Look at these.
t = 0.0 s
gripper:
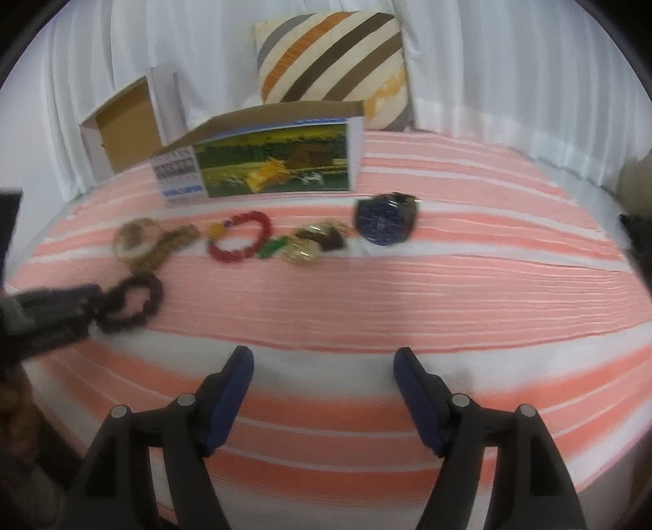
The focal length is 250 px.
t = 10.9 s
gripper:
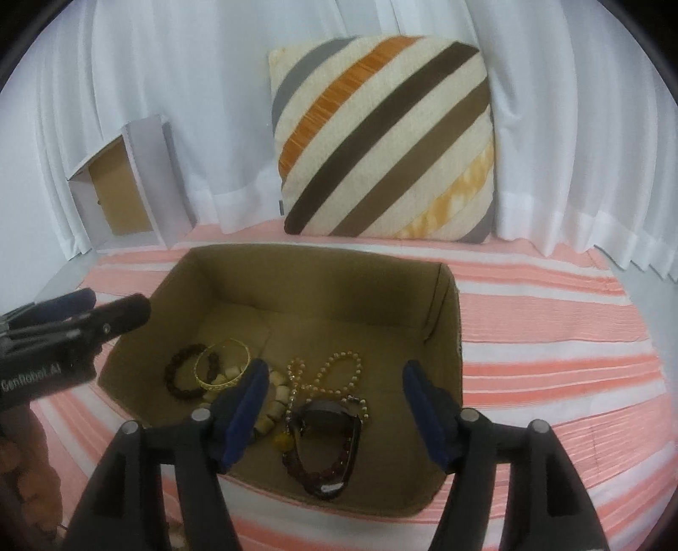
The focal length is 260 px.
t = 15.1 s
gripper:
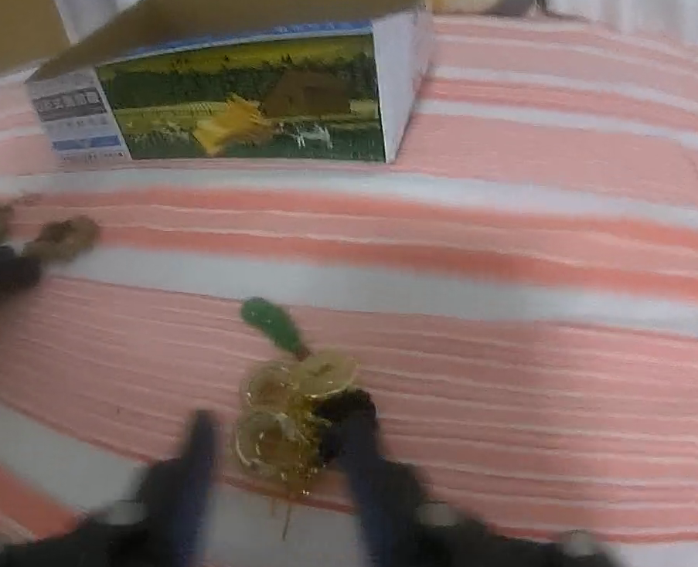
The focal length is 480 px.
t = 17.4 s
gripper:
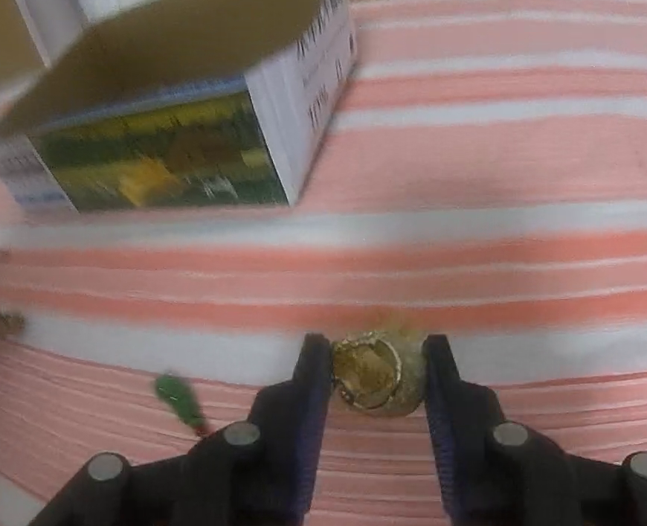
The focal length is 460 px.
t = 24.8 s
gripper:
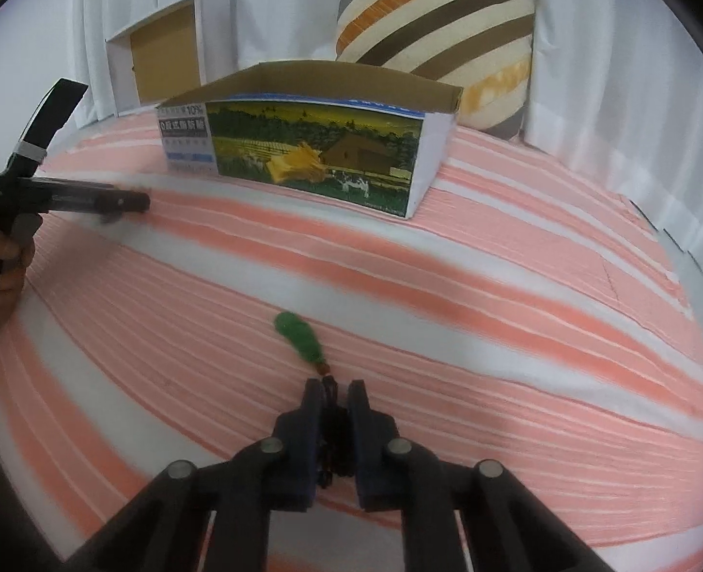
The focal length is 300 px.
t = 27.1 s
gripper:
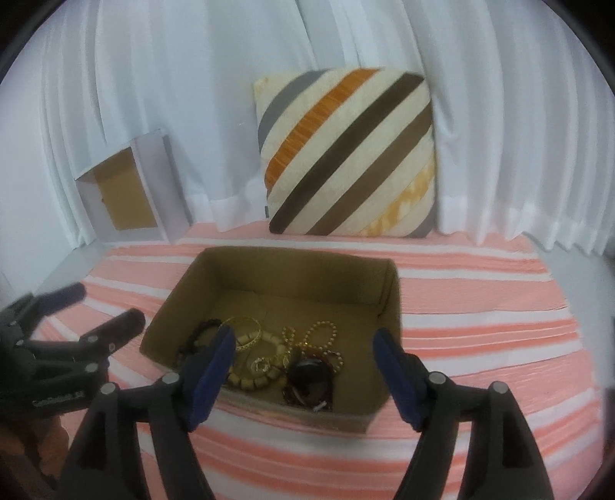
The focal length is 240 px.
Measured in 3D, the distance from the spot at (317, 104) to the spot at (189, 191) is 43 centimeters.
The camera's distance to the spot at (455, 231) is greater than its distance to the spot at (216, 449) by 26 centimeters.
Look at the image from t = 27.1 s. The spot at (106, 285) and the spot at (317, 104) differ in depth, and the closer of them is the spot at (317, 104).
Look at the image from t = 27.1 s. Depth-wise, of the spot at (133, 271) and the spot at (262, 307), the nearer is the spot at (262, 307).
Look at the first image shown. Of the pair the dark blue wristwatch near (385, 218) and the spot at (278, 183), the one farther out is the spot at (278, 183).
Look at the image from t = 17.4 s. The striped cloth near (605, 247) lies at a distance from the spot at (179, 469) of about 20 centimeters.
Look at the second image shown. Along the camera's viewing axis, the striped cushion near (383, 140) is 33 centimeters out.
